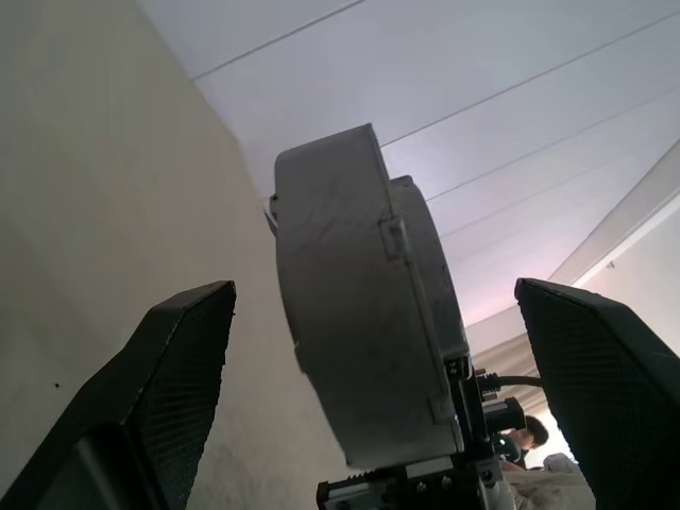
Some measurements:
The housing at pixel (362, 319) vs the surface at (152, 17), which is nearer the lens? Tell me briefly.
Looks like the housing at pixel (362, 319).
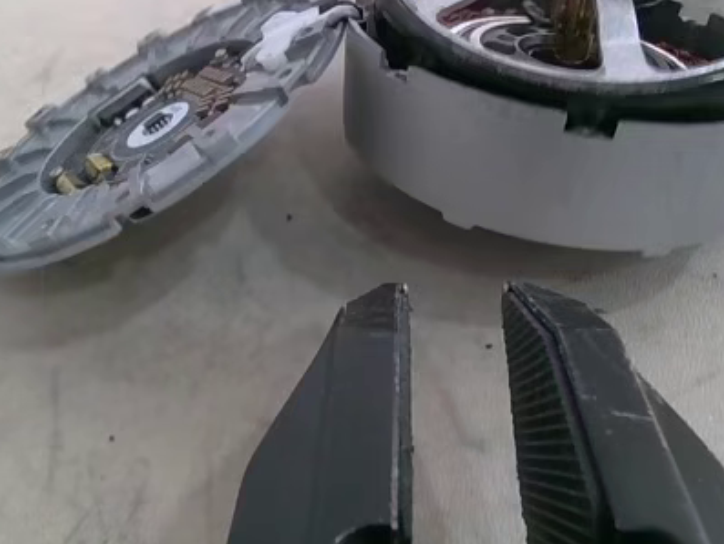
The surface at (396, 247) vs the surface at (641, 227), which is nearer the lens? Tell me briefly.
Looks like the surface at (641, 227).
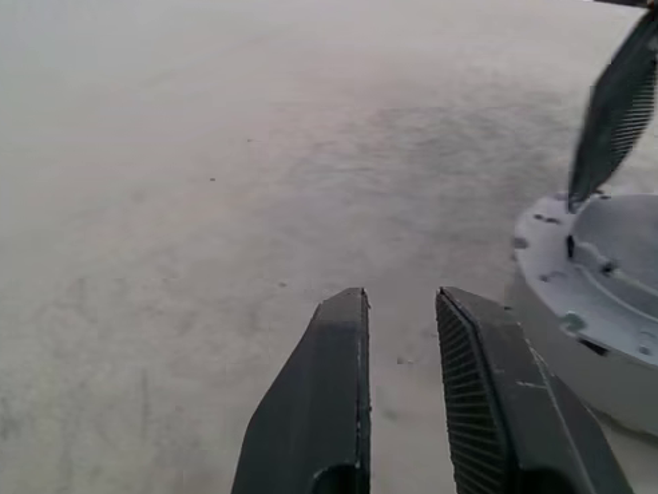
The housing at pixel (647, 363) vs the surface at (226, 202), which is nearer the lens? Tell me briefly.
Looks like the housing at pixel (647, 363).
